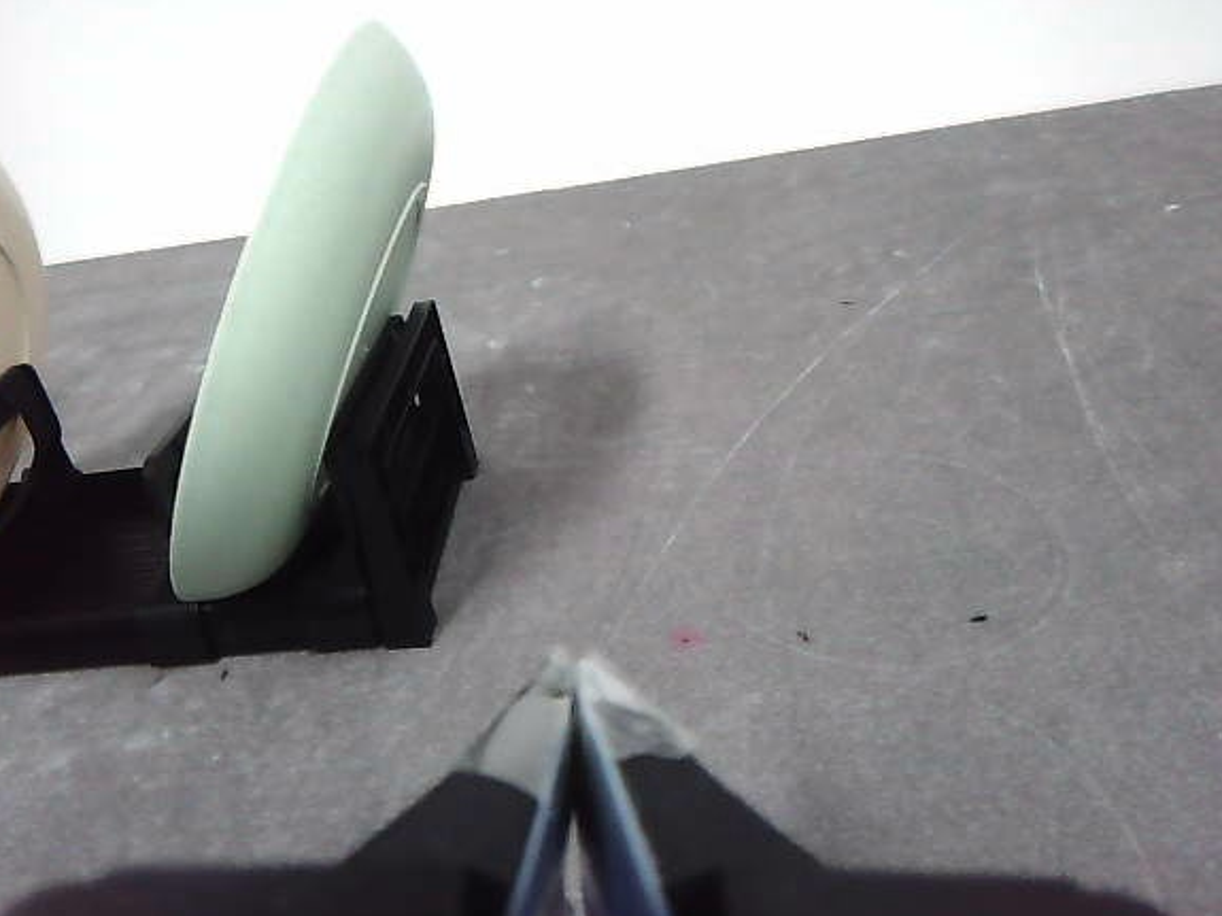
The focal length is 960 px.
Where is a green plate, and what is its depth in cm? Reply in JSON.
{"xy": [326, 258], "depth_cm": 24.4}
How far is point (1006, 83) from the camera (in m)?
0.693
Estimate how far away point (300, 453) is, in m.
0.265
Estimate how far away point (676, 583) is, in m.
0.332
